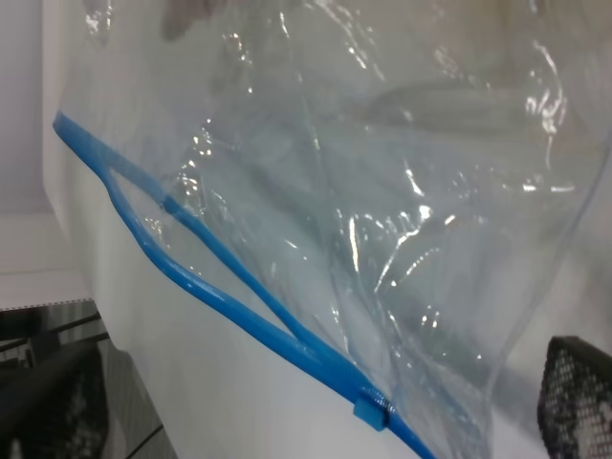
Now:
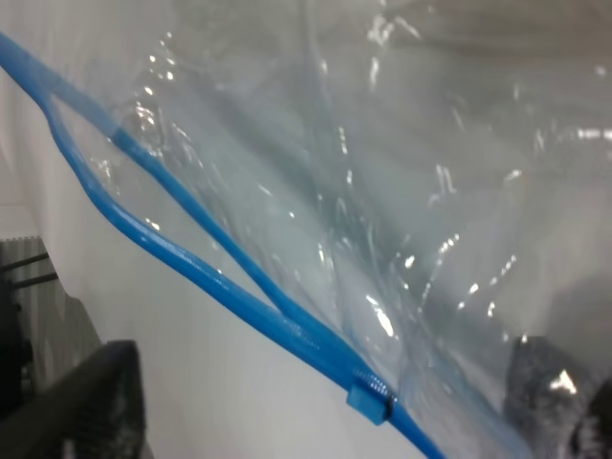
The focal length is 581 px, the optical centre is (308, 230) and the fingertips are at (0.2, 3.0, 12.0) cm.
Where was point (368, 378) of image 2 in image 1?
[371, 392]
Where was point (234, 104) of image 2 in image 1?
[261, 174]
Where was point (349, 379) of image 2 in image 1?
[355, 393]
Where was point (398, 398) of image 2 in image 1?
[392, 406]
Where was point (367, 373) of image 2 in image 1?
[369, 387]
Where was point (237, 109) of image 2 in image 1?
[263, 178]
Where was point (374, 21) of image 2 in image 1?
[361, 107]
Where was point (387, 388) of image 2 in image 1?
[384, 398]
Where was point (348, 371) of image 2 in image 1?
[354, 387]
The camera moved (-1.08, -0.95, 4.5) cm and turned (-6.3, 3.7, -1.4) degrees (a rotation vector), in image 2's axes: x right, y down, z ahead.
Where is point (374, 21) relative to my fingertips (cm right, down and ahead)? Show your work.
Match in image 1: (361, 107)
Lens distortion: small
Corrected for the turn = (361, 107) rotated by (6.3, -3.7, 1.4) degrees = (328, 40)
Shift in x = 328 − 374 = -46 px
Pixels from centre = 328 − 308 = 20 px
Depth = (focal length × move right − pixels from centre × move ahead) ÷ shift = (581 × (-1.08) − 20 × 4.5) ÷ (-46) = (-627.48 − 90) ÷ (-46) = -717.48 ÷ (-46) = 15.6 cm
Right of the camera = (x − centre x) × depth ÷ focal length = (374 − 308) × 15.6 ÷ 581 = 1.8 cm
Down from the camera = (y − centre y) × depth ÷ focal length = (21 − 230) × 15.6 ÷ 581 = -5.6 cm
From the fingertips = (right, down, depth) − fingertips = (1.8, -5.6, 15.6) − (0.2, 3.0, 12.0) = (1.6, -8.6, 3.6) cm
Between the fingers? no
